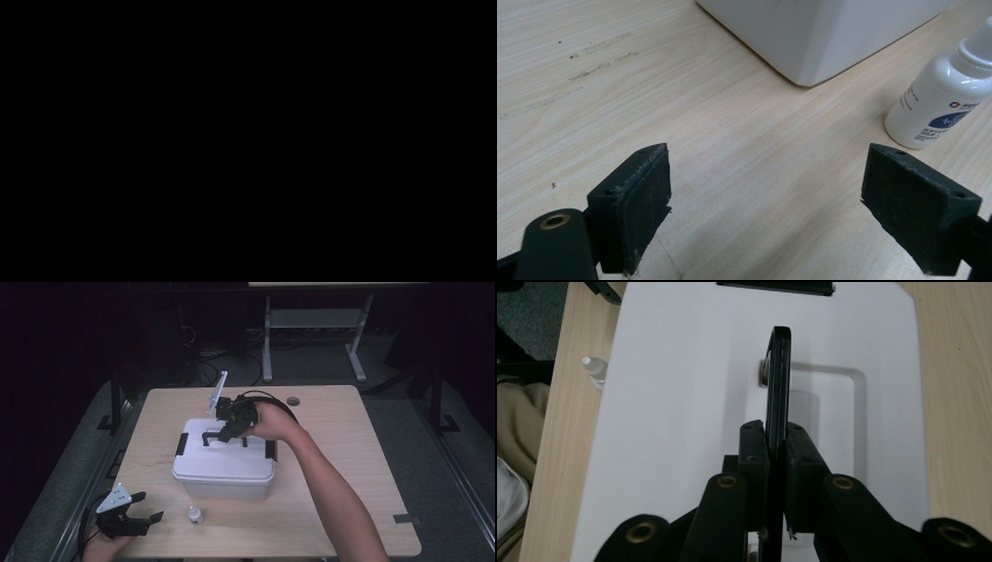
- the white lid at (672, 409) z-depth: 146 mm
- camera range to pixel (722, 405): 140 mm
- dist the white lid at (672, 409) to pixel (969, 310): 394 mm
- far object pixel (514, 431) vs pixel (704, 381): pixel (514, 431)
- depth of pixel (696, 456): 131 mm
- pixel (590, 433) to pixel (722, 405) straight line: 203 mm
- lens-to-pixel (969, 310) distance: 321 mm
